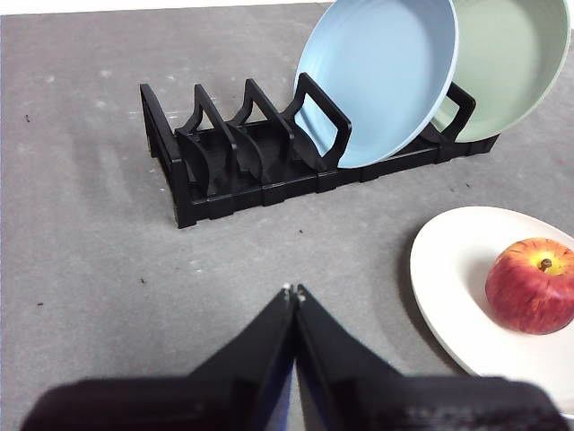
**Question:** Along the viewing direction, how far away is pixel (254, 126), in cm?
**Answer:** 46.6cm

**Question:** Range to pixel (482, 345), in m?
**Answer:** 0.324m

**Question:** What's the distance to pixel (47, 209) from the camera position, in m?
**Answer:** 0.369m

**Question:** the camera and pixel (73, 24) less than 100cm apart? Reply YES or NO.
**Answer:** YES

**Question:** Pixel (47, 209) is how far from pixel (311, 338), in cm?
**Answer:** 35.8cm

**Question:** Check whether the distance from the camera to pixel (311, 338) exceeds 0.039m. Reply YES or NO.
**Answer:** YES

